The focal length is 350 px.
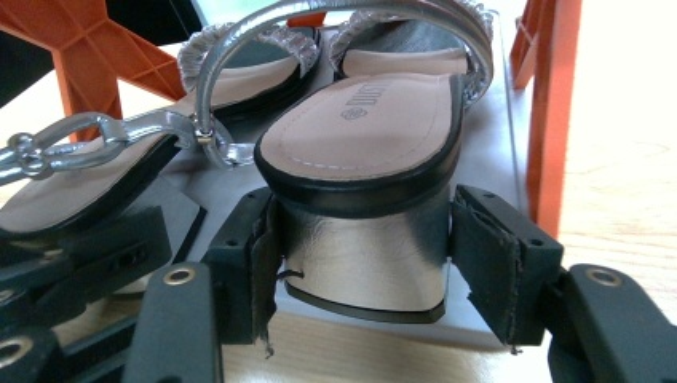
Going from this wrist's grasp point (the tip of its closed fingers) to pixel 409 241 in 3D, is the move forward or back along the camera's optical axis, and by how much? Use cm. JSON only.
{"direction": "back", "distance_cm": 3.3}

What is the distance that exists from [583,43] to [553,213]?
0.167 m

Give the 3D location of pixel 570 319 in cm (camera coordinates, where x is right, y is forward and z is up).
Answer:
(4.2, 6.1, -2.3)

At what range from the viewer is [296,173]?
77mm

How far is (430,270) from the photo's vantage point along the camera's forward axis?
85 mm

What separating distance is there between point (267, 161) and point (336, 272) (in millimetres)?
31

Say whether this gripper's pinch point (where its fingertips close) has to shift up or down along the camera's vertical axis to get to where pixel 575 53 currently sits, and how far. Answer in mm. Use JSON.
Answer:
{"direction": "up", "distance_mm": 50}

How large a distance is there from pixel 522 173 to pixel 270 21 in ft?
0.410

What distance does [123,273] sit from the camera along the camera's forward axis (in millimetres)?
120

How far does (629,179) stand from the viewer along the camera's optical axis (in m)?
0.151

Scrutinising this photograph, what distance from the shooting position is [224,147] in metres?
0.153

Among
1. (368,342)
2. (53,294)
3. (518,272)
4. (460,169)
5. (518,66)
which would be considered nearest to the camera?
(518,272)

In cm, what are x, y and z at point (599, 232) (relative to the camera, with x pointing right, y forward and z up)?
(10.6, 13.9, -1.7)

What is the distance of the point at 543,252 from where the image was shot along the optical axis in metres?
0.065

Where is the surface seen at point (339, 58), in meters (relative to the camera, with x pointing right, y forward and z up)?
(0.001, 0.228, 0.087)

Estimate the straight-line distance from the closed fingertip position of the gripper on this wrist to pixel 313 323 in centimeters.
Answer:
5.8

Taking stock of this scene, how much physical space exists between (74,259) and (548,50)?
169 mm

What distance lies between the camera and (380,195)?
2.86 inches

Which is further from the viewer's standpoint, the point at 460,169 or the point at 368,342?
the point at 460,169

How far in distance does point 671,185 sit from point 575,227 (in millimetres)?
46

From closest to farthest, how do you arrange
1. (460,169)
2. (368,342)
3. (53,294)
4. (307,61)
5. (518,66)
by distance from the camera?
(53,294) → (368,342) → (460,169) → (518,66) → (307,61)

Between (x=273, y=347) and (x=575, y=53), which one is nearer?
(x=575, y=53)

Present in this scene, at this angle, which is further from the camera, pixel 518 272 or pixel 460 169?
pixel 460 169

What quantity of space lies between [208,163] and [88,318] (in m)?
0.101

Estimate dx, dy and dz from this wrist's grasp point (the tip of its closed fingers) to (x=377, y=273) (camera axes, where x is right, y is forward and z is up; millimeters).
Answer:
(1, -30, -13)

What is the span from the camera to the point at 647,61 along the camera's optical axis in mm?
199

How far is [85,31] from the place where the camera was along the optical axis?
19.5 cm
